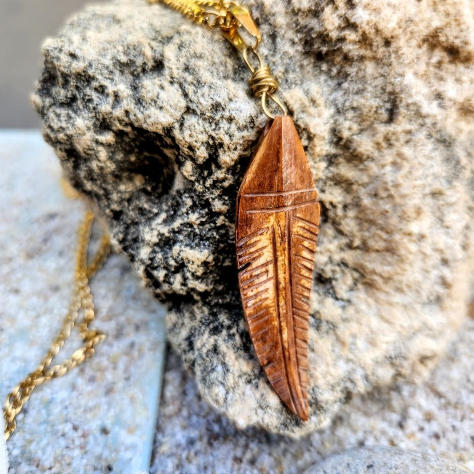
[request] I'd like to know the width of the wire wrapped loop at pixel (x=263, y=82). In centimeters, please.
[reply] Something like 0.4 centimeters.
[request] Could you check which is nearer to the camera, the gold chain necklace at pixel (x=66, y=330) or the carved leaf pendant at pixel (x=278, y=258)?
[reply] The carved leaf pendant is in front.
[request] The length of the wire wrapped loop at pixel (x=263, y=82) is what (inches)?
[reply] I make the wire wrapped loop at pixel (x=263, y=82) about 0.5 inches.
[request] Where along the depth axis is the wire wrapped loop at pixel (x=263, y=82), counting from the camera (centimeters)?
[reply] 9.1 centimeters or so.
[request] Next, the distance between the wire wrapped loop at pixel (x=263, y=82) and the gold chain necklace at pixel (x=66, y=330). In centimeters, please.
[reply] Just about 6.1 centimeters.
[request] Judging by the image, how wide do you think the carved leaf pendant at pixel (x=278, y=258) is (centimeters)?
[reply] 1.2 centimeters, roughly.
